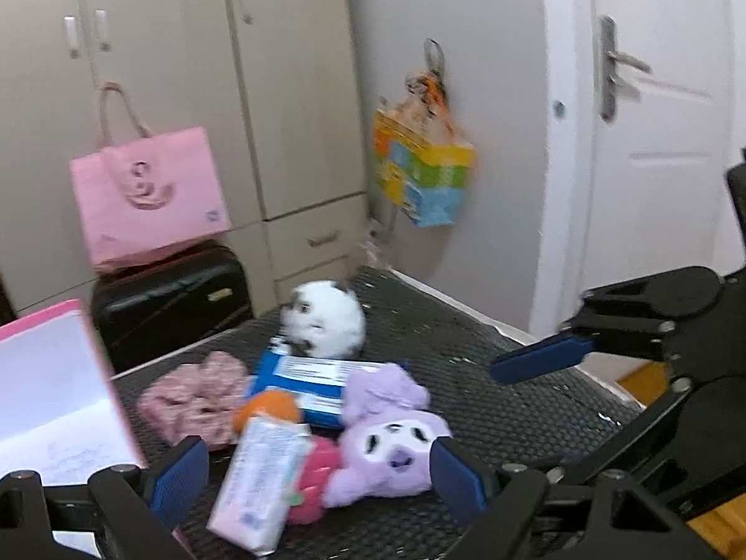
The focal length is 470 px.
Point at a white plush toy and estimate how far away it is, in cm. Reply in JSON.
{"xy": [321, 318], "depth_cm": 39.0}
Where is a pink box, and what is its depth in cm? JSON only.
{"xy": [23, 396], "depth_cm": 35.9}
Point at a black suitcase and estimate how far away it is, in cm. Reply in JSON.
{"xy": [148, 312], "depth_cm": 93.0}
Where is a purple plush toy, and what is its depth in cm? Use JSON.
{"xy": [390, 433], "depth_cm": 29.8}
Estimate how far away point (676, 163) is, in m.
0.87
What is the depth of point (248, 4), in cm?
92.3
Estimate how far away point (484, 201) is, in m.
0.93
